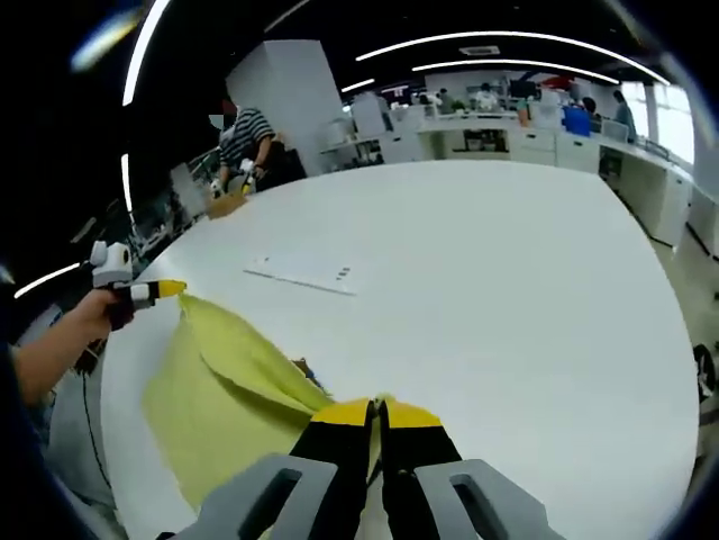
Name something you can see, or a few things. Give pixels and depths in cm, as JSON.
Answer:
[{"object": "person", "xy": [245, 141], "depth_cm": 118.8}]

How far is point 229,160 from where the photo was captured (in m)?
1.253

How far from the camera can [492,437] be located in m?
0.127

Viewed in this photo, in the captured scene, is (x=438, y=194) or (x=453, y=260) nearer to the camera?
(x=453, y=260)

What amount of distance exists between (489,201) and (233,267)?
21.87 inches

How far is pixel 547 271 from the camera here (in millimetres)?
221

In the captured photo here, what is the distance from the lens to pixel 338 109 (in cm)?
249.6

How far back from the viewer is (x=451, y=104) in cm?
344.4

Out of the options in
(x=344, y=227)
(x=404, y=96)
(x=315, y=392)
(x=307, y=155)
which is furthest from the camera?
(x=404, y=96)

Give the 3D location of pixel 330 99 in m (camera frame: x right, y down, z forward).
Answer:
(-0.510, -2.436, 2.386)

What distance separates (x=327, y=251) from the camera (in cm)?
39.4

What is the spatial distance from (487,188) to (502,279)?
29.6 cm

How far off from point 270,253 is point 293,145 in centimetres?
228.4

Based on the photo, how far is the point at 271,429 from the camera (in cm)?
16.7

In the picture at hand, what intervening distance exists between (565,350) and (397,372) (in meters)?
0.156

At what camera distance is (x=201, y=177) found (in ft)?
12.720

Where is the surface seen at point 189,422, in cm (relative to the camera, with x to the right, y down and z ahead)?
(-20.3, 15.4, 17.6)

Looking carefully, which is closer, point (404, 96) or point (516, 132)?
point (516, 132)
